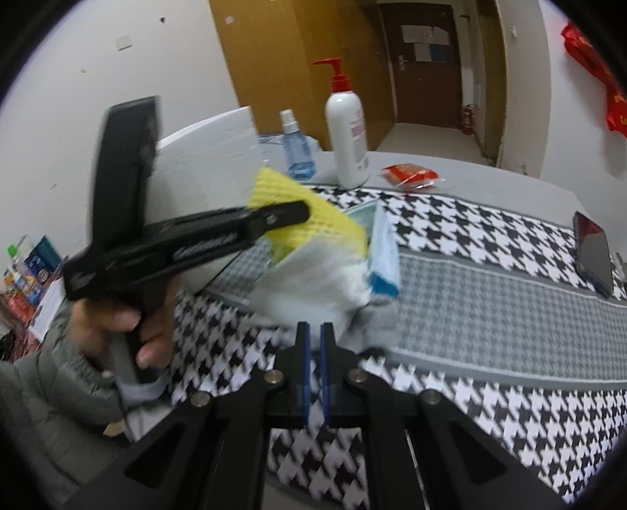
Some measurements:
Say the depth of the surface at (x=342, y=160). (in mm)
317 mm

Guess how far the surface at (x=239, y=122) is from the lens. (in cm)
22.3 cm

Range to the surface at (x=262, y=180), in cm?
18.0 cm

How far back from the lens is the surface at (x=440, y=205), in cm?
28.2 cm

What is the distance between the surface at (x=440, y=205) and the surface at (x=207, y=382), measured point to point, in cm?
33.7 cm

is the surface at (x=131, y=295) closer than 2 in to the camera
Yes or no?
no

